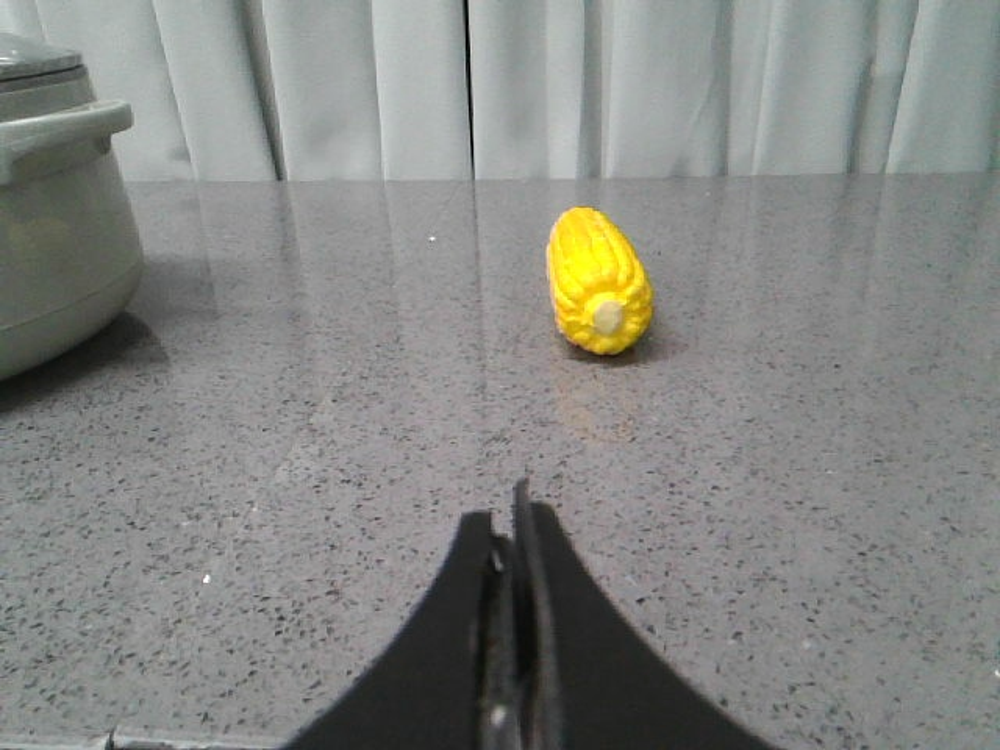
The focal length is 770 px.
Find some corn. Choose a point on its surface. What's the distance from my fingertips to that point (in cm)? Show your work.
Where the fingertips would meet: pixel (515, 567), depth ~ 11.7 cm
Corn: pixel (599, 280), depth ~ 35.7 cm
Ahead = object depth - fingertip depth = 35.7 - 11.7 = 24.0 cm
Right of the fingertips ~ 4.5 cm
Down from the fingertips ~ -6.7 cm
Total distance = sqrt(ahead**2 + right**2 + down**2) = sqrt(24.0**2 + 4.5**2 + (-6.7)**2) = 25.3 cm
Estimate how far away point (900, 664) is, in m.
0.205
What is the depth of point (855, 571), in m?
0.238
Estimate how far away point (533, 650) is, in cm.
8.3
